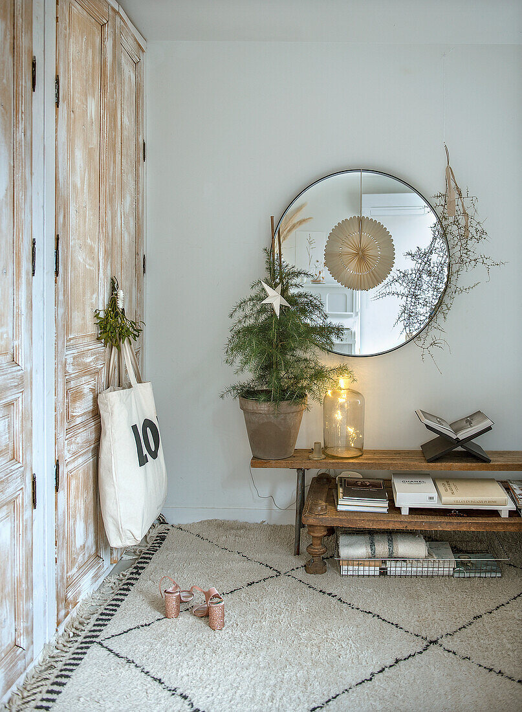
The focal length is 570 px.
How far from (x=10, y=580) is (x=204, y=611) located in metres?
0.72

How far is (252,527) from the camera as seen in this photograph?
283cm

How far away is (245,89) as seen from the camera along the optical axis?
2.77 meters

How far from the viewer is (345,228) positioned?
2707mm

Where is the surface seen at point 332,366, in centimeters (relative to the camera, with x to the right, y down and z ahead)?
(35, 5, 280)

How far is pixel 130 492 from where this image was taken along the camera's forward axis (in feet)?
7.00

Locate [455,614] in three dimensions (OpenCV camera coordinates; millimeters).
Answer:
(698, 930, 2055)

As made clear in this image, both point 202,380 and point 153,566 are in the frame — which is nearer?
point 153,566

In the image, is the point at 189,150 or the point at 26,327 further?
the point at 189,150

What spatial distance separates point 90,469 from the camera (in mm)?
2131

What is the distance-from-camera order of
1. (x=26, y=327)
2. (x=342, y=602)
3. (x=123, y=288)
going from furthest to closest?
(x=123, y=288) > (x=342, y=602) > (x=26, y=327)

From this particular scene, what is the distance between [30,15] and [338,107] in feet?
4.98

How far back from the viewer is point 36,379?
1.73 meters

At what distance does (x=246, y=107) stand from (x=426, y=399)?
1.67 metres

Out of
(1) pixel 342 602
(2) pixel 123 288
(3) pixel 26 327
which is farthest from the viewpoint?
(2) pixel 123 288

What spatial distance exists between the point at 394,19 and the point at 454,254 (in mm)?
1062

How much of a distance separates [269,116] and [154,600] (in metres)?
2.22

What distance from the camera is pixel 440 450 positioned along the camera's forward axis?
8.16ft

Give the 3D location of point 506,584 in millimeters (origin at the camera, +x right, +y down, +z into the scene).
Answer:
(990, 918, 2299)

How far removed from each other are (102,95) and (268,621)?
205 cm

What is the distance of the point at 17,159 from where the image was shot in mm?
1616

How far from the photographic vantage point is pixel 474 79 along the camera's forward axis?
2688mm

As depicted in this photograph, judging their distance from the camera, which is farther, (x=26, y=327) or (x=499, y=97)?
(x=499, y=97)
